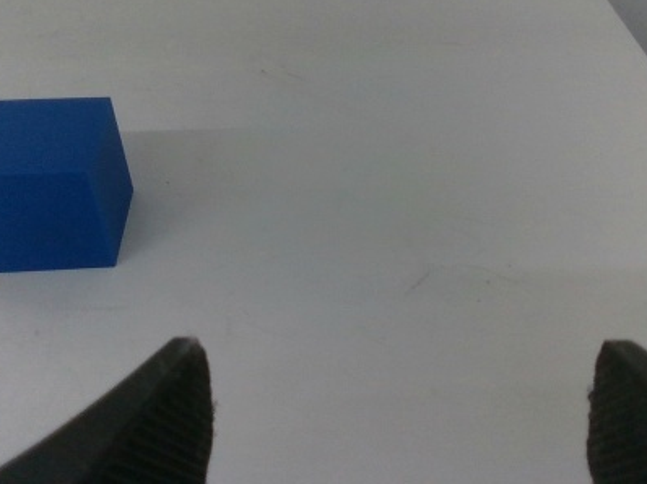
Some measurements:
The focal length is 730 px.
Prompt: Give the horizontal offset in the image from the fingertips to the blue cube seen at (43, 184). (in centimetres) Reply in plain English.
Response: Measured left/right from the fingertips, the blue cube seen at (43, 184) sits 12.7 centimeters left.

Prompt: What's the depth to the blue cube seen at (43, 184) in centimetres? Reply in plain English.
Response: Measured from the camera, the blue cube seen at (43, 184) is 27.4 centimeters away.

